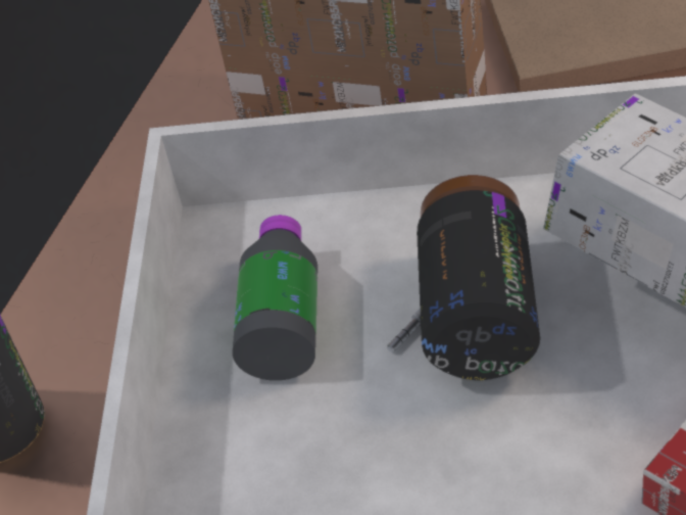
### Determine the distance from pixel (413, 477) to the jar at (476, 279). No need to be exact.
~13 cm

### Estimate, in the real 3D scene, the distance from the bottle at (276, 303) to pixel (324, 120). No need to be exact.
16 cm

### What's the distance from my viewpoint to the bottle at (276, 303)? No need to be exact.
86 cm from the camera.

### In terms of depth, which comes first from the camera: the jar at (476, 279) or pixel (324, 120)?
The jar at (476, 279) sits closer.

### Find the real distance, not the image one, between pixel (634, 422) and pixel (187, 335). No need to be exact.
Approximately 31 cm.

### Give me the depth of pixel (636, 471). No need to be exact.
Maybe 80 cm.

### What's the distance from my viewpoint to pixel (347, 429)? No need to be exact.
85 cm from the camera.

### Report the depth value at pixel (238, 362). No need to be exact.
Pixel (238, 362) sits about 88 cm away.

